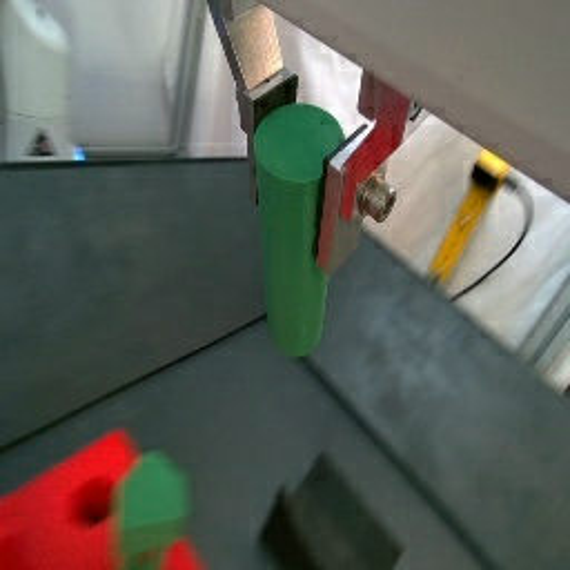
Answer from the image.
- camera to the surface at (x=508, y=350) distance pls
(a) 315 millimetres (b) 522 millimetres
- (b) 522 millimetres
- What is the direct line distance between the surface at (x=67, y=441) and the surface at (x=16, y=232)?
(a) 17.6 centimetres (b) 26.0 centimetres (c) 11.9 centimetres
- (a) 17.6 centimetres
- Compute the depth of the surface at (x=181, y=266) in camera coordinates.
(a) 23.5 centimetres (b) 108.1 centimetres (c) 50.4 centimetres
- (c) 50.4 centimetres
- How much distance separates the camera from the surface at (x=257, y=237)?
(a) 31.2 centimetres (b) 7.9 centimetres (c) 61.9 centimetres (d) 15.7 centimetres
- (c) 61.9 centimetres
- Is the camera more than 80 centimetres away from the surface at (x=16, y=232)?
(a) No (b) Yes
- (a) No
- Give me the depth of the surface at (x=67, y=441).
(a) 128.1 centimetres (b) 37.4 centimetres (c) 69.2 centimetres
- (b) 37.4 centimetres
